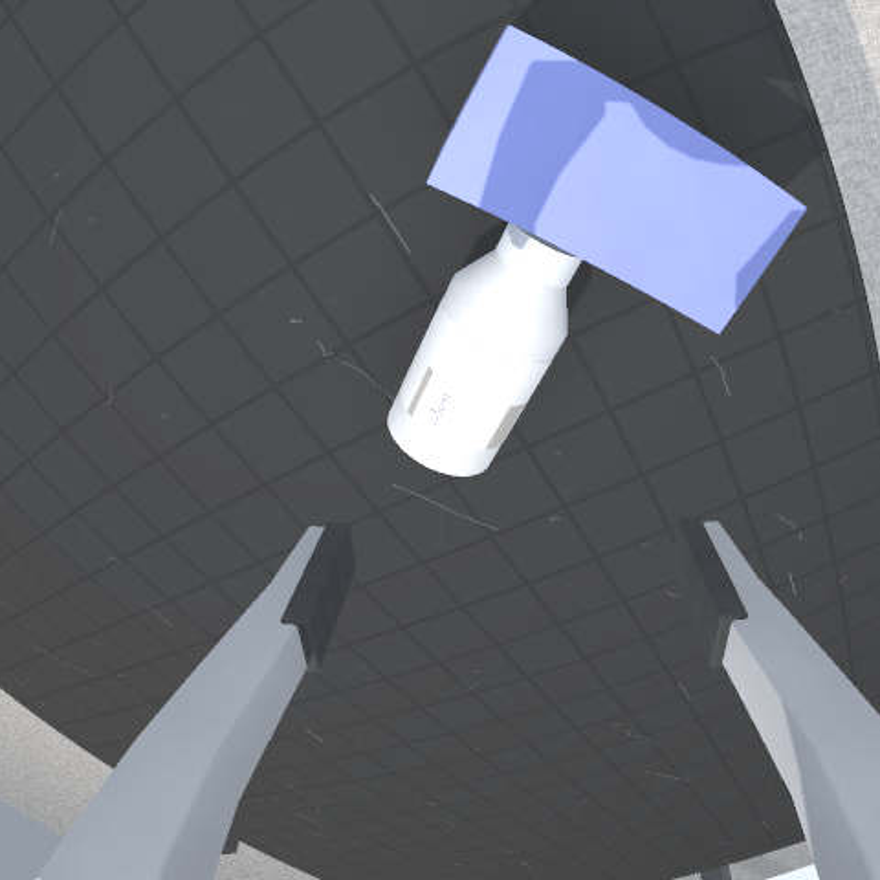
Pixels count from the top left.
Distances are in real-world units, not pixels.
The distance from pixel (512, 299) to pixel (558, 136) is 6.6 cm.
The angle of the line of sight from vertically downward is 36°.
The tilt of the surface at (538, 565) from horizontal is 0°.
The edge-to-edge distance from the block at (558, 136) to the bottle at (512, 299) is 0.8 cm.
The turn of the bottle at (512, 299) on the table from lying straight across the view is 67°.
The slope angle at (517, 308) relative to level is 30°.
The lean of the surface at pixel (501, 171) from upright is 90°.
